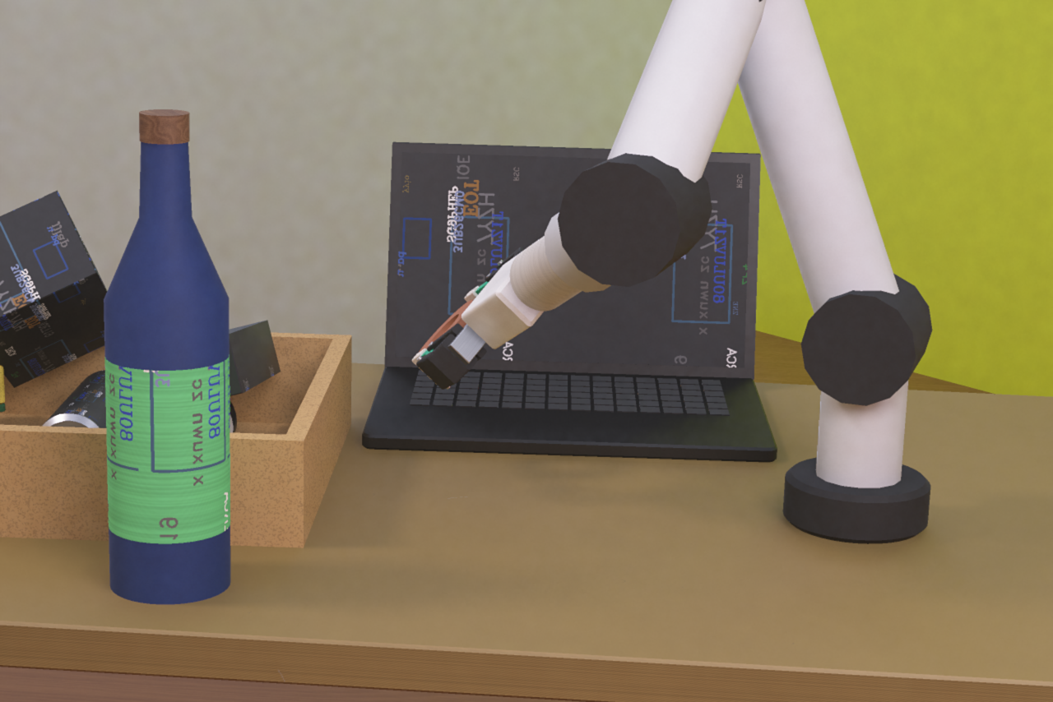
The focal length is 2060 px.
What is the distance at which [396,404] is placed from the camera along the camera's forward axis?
1696 millimetres

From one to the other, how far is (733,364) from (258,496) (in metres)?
0.571

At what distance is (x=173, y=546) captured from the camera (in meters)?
1.268

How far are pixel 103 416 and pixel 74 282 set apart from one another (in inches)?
4.01

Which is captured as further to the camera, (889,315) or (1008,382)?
(1008,382)

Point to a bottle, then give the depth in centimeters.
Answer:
[167,390], 124.4 centimeters

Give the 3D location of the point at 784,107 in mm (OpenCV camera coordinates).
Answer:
(174, -165, 1392)

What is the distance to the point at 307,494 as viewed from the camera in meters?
1.397

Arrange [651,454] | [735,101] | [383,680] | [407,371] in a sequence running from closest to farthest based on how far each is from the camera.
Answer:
[383,680] < [651,454] < [407,371] < [735,101]

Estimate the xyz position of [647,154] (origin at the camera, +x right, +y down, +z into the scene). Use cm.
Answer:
(7.6, -12.3, 129.0)

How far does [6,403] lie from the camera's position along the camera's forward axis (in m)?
1.665

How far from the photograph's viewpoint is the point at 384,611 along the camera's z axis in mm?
1277

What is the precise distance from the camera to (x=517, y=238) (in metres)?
1.816

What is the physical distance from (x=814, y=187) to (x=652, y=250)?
187mm

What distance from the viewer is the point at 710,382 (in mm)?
1789

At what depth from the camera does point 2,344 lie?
1519mm

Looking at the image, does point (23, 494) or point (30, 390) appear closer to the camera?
point (23, 494)

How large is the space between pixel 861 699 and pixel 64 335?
0.690 m
